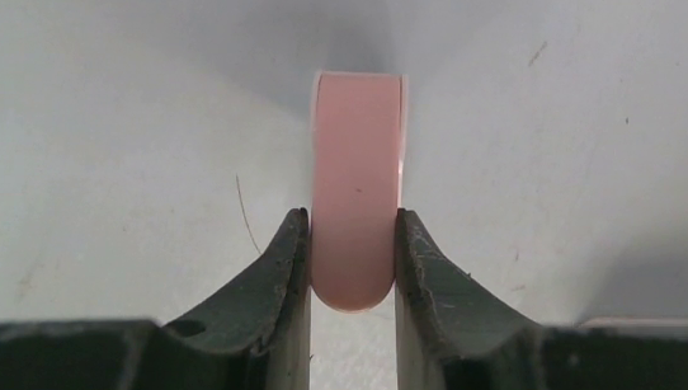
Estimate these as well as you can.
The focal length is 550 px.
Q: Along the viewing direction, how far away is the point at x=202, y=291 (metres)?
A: Roughly 0.193 metres from the viewpoint.
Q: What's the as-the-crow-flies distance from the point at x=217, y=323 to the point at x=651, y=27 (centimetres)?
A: I'd say 18.0 centimetres.
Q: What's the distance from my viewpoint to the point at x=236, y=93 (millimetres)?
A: Close to 170 millimetres.
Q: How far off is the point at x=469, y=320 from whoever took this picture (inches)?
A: That's 3.0 inches.
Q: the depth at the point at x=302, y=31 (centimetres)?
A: The point at x=302, y=31 sits about 16.6 centimetres away.
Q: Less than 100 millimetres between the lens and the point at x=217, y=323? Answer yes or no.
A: yes
